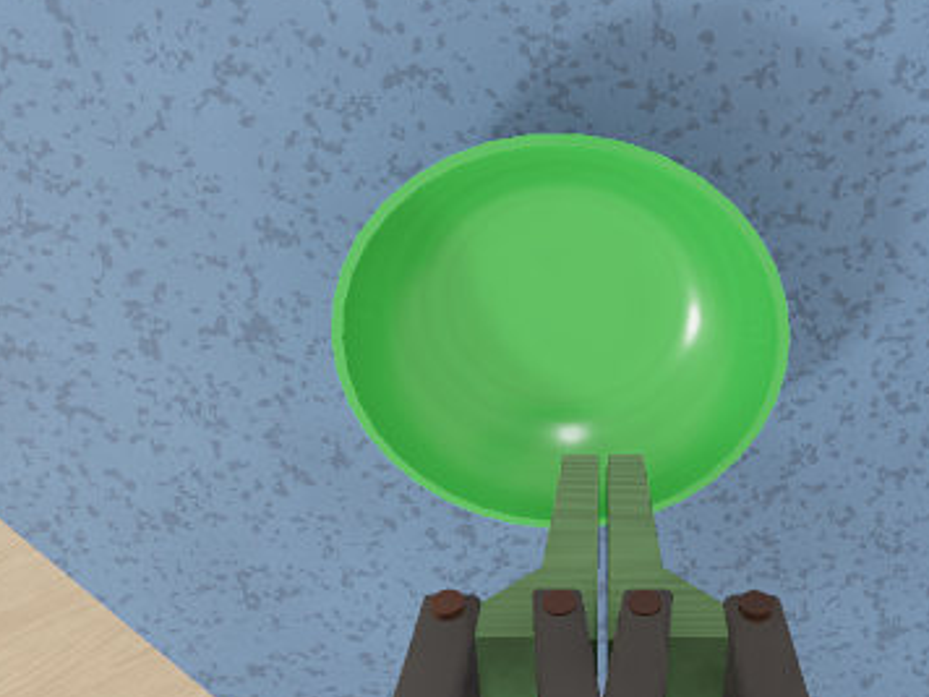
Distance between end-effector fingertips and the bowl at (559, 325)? About 13.8cm
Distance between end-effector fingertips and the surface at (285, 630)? About 25.2cm
